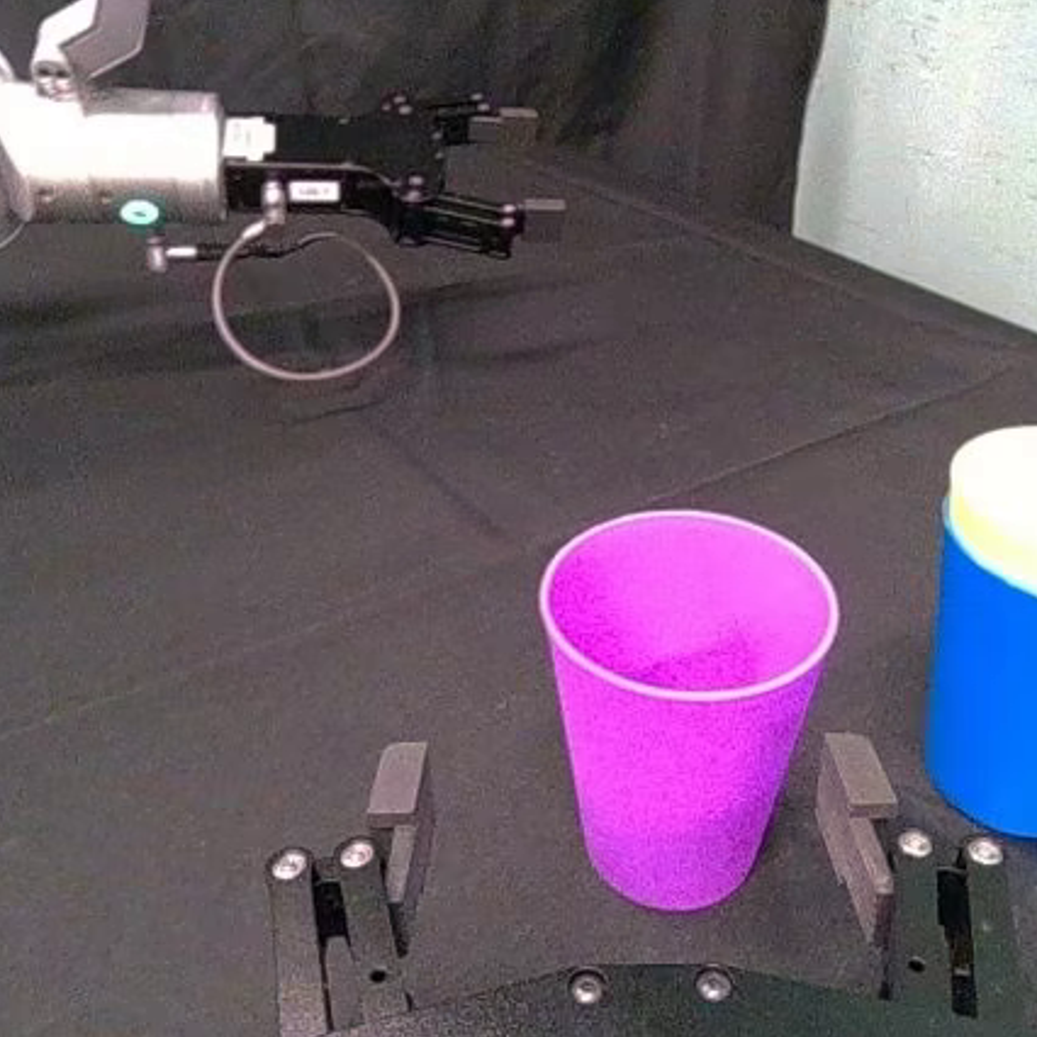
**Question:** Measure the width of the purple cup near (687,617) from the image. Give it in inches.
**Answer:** Somewhere near 2.1 inches.

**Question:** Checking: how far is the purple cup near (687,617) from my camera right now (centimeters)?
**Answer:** Approximately 24.5 centimeters.

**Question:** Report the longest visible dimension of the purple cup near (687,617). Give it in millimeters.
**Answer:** Estimated 93 millimeters.

